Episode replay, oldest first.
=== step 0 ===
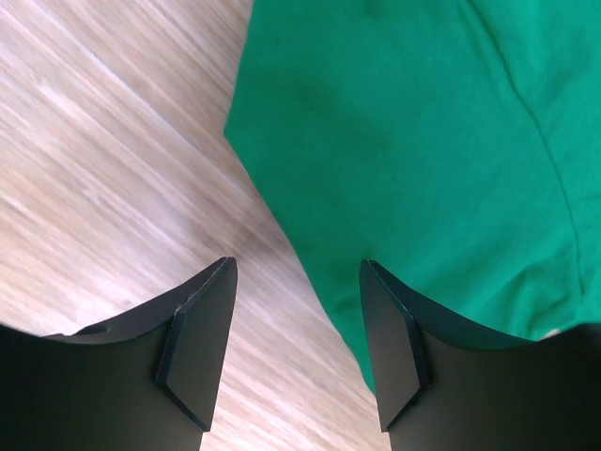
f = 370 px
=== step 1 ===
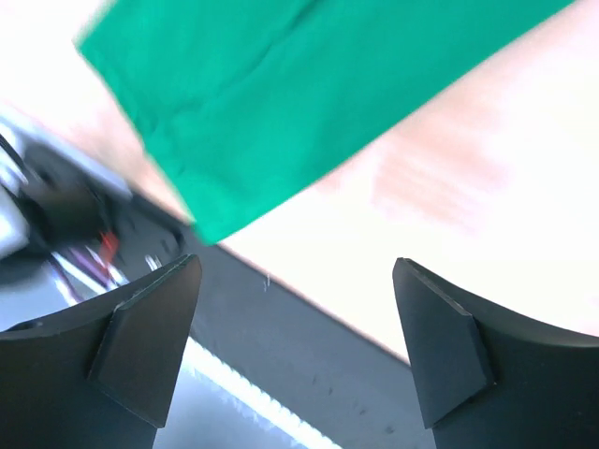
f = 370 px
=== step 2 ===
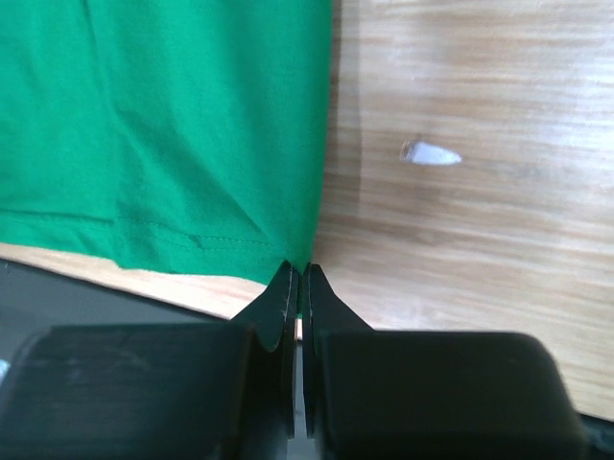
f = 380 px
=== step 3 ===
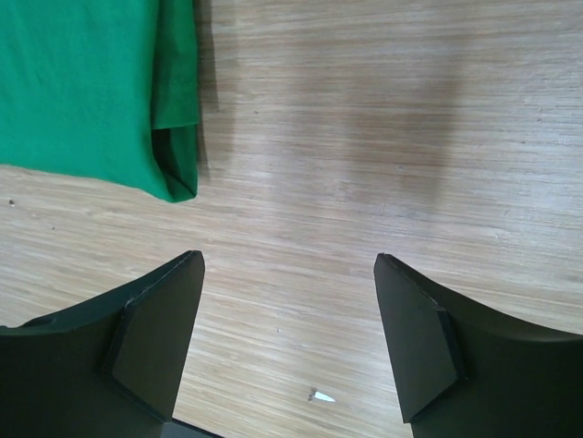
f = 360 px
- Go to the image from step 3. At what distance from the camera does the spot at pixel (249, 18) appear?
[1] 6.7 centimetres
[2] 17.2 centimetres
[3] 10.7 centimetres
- 2
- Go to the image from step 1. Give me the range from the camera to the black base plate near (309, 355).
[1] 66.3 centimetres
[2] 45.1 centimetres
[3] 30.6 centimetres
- 3
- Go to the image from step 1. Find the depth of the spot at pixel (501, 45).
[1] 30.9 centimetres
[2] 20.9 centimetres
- 2
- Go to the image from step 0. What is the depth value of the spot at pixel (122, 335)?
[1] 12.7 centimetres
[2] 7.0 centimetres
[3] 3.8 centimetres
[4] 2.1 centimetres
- 2
